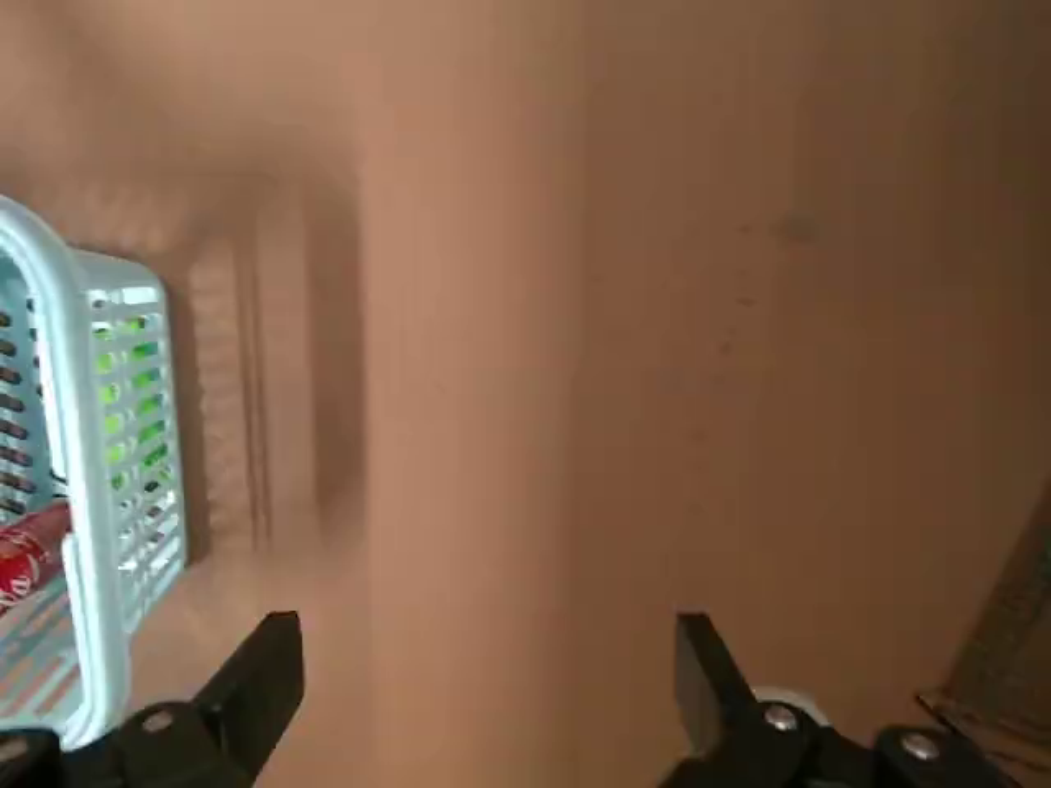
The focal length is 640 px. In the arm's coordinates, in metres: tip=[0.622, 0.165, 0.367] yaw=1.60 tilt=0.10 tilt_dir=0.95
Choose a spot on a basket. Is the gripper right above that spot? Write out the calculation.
Basket: at (89, 430)
Going straight down, the gripper lands at: (483, 387)
Error right in the picture ≈ -0.203 m
Error up in the picture ≈ 0.009 m (as if seen from straight overhead; perspective puts the point's pixel below the landing spot)
Picture right, in the arm's axes = (cos(yaw), sin(yaw)) = (cos(1.60), sin(1.60)) = (-0.029, 1.000)
Picture up, in the arm's axes = (-sin(yaw), cos(yaw)) = (-1.000, -0.029)
Move = error right × picture right + error up × picture up = -0.203 × (-0.029, 1.000) + 0.009 × (-1.000, -0.029) = (-0.003, -0.203) m
Target = tip + move = (0.622, 0.165) + (-0.003, -0.203) = (0.619, -0.038) m
Length of the move = √((-0.003)² + (-0.203)²) = 0.203 m
Lined up (within 0.02 m)? 0.203 ≥ 0.02, so no
